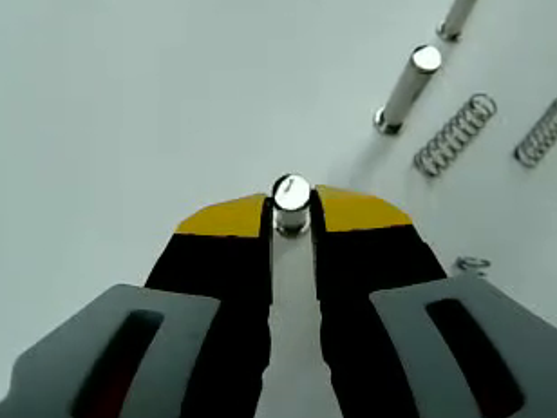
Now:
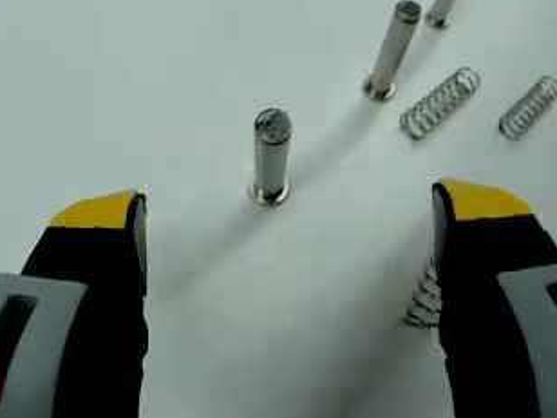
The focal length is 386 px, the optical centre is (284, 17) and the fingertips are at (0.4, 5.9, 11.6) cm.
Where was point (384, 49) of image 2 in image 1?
[398, 87]
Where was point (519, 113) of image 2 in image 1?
[536, 137]
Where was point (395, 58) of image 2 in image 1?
[410, 95]
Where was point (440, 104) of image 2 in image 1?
[455, 136]
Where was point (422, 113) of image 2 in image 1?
[436, 147]
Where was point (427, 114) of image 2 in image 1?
[442, 149]
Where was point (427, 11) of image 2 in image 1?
[441, 27]
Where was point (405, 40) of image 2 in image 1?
[422, 83]
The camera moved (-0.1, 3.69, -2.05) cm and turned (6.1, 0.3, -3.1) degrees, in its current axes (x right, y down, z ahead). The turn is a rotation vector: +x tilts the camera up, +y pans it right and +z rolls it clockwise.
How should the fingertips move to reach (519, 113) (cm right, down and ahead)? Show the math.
Match in image 1: (536, 137)
Lens distortion: too large to triangulate
Depth ≈ 18.0 cm
Right of the camera ≈ 13.0 cm
Down from the camera ≈ 5.3 cm
From the fingertips = (right, down, depth) − fingertips = (13.0, 5.3, 18.0) − (0.4, 5.9, 11.6) = (12.6, -0.6, 6.4) cm
Between the fingers? no
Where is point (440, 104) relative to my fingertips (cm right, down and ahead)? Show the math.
Match in image 1: (455, 136)
Lens distortion: too large to triangulate
Depth ≈ 18.9 cm
Right of the camera ≈ 8.2 cm
Down from the camera ≈ 4.6 cm
From the fingertips = (right, down, depth) − fingertips = (8.2, 4.6, 18.9) − (0.4, 5.9, 11.6) = (7.8, -1.3, 7.3) cm
Between the fingers? no
